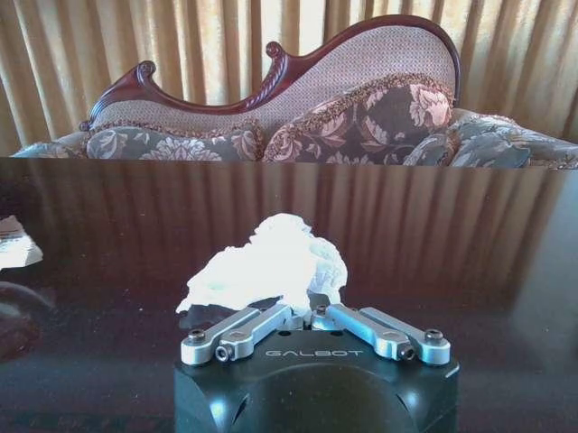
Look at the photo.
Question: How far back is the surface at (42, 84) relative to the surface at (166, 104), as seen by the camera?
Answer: The surface at (42, 84) is farther from the camera than the surface at (166, 104) by 0.48 meters.

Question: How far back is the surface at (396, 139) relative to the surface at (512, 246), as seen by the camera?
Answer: The surface at (396, 139) is farther from the camera than the surface at (512, 246) by 1.03 meters.

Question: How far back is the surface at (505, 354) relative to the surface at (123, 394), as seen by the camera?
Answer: The surface at (505, 354) is farther from the camera than the surface at (123, 394) by 0.03 meters.

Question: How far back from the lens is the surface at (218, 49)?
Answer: The surface at (218, 49) sits 1.97 meters from the camera.

